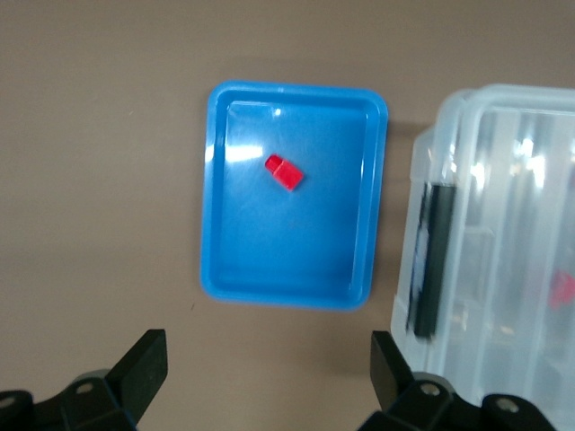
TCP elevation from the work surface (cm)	39.7
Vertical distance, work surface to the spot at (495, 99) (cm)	16.6
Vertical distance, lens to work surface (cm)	55.2
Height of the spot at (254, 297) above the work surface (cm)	2.2
